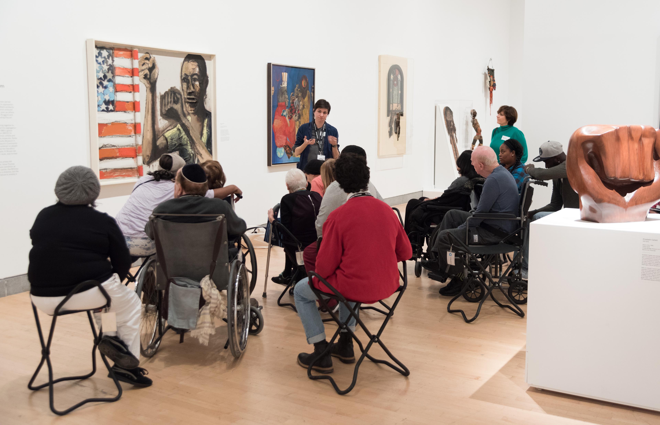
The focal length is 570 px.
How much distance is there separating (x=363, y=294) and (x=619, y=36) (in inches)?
207

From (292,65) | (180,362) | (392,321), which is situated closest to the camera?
(180,362)

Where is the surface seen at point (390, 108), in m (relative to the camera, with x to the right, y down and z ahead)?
(1.15, -1.98, 10.87)

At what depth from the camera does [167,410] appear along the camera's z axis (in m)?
3.02

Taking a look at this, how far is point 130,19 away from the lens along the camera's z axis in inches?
240

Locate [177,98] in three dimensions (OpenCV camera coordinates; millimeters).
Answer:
(-1779, -1326, 6645)

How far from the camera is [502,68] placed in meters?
16.0

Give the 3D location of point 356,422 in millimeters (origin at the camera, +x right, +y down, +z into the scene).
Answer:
(136, 1060, 2877)

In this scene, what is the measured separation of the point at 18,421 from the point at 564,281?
9.68 ft

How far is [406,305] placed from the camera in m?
4.94

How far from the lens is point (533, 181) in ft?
16.5

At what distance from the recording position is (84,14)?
18.4 feet

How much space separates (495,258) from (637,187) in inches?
93.6

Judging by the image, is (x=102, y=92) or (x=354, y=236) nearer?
(x=354, y=236)

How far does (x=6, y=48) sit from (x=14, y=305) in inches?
88.1

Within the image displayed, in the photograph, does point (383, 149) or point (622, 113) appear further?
point (383, 149)

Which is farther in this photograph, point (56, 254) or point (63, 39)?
point (63, 39)

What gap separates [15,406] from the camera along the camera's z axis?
307cm

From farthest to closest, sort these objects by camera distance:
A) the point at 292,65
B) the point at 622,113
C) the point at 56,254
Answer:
the point at 292,65 > the point at 622,113 > the point at 56,254

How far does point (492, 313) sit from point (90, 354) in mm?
3084

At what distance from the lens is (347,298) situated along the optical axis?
3266mm

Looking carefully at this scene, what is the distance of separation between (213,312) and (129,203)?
1.14m

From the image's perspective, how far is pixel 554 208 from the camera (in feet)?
18.1
